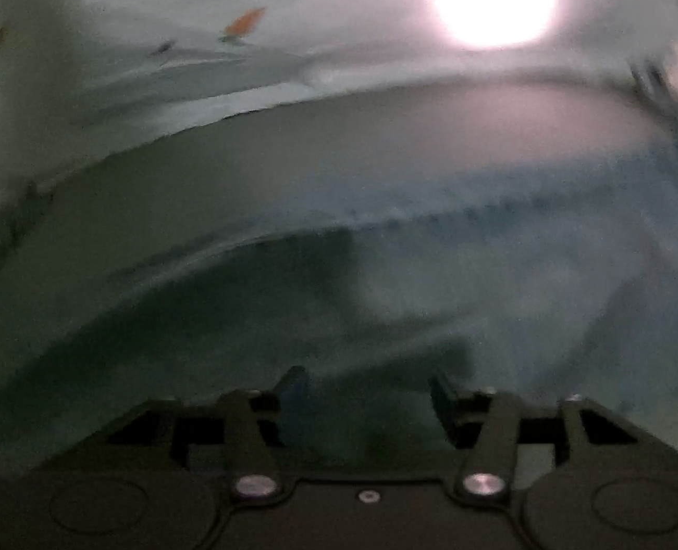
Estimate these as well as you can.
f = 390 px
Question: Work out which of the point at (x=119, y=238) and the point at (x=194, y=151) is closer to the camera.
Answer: point at (x=119, y=238)

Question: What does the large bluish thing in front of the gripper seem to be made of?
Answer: Fabric

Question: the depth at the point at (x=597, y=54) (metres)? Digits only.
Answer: 0.54

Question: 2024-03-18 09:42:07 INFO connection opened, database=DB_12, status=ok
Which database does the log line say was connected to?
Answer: DB_12

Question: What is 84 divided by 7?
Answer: 12

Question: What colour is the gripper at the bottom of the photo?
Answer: Black or very dark

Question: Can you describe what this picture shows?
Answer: A dark two-fingered gripper is close above a dim, blue-grey piece of fabric, with a paler surface and a bright patch of light beyond it.

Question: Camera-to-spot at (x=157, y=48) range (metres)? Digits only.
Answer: 0.46

